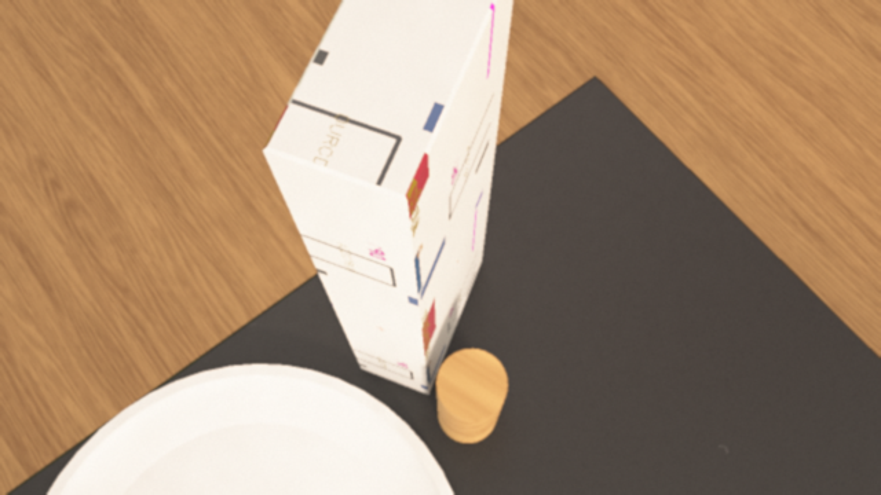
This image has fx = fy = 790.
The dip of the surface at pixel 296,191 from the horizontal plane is 90°.
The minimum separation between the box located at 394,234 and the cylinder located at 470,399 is 6 millimeters.
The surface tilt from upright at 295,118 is 90°.
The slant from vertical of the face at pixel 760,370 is 90°.
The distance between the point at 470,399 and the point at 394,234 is 119 millimeters.
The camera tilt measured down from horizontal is 69°.
